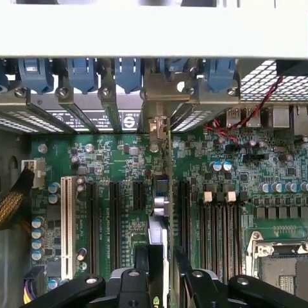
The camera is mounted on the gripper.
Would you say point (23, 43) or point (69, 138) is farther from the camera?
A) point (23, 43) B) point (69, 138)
B)

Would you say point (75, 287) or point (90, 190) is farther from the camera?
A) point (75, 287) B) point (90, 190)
B)

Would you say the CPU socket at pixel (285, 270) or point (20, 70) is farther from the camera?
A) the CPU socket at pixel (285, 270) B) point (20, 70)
A)

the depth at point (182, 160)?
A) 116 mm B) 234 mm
B)

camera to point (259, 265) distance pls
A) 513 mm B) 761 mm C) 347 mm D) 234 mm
D)

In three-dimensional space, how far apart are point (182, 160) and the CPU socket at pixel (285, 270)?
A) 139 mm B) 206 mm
A)

